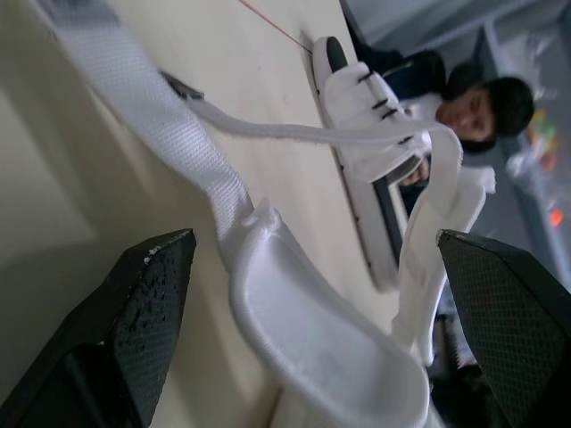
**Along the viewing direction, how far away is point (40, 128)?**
~9 centimeters

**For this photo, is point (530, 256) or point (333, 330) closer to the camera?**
Point (530, 256)

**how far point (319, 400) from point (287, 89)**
~24 centimeters

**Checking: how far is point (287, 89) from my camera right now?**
~27 centimeters

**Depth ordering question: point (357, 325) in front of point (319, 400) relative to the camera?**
No

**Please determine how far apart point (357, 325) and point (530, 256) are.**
~5 centimeters

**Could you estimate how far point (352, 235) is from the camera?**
~33 centimeters

